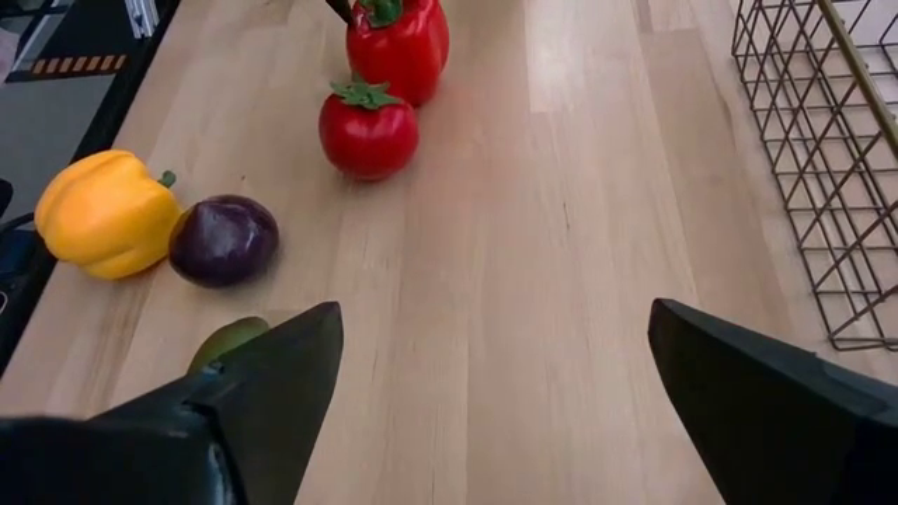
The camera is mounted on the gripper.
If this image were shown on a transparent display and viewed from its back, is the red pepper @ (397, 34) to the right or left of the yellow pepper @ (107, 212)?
left

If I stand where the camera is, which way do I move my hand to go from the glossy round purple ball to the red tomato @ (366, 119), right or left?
right

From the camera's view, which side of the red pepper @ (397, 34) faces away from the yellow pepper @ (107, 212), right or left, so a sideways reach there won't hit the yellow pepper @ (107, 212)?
right

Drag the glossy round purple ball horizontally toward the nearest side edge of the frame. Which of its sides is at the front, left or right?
left

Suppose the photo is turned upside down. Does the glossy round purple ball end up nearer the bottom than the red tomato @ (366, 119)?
no

